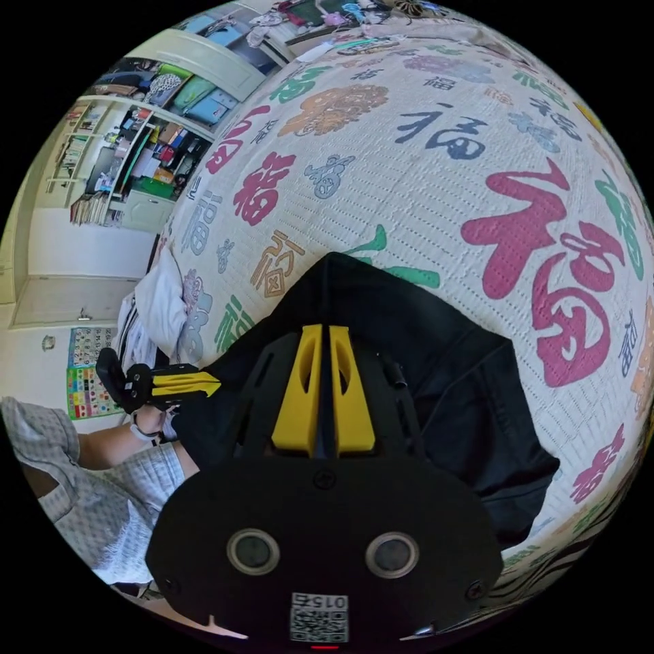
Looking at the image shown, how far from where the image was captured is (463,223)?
4.85 inches

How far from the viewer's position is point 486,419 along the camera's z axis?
11.8 centimetres

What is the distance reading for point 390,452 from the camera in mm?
55

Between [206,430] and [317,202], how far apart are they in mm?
475

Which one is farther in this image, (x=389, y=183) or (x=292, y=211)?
(x=292, y=211)

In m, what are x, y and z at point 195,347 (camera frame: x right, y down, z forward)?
(-0.268, 0.031, 0.340)

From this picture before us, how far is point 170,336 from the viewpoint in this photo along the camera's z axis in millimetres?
361

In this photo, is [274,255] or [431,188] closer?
[431,188]

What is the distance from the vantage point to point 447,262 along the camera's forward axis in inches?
5.28

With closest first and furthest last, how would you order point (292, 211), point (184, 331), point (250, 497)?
1. point (250, 497)
2. point (292, 211)
3. point (184, 331)

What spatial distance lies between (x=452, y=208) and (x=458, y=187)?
0.027 metres

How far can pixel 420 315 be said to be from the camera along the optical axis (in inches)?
5.65

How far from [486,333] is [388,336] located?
82 mm

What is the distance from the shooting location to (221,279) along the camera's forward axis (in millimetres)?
287

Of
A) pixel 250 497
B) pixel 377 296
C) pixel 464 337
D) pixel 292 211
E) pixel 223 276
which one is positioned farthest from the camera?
pixel 223 276

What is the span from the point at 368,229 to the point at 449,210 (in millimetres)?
79

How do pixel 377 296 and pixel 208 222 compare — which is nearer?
pixel 377 296

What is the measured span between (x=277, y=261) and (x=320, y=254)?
0.201ft

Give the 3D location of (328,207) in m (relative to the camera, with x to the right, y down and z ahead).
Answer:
(0.004, -0.136, 0.184)

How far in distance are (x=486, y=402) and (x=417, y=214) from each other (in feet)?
0.571

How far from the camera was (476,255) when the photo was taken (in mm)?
121

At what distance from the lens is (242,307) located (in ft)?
0.842

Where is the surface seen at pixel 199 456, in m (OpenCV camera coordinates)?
(-0.350, 0.347, 0.395)
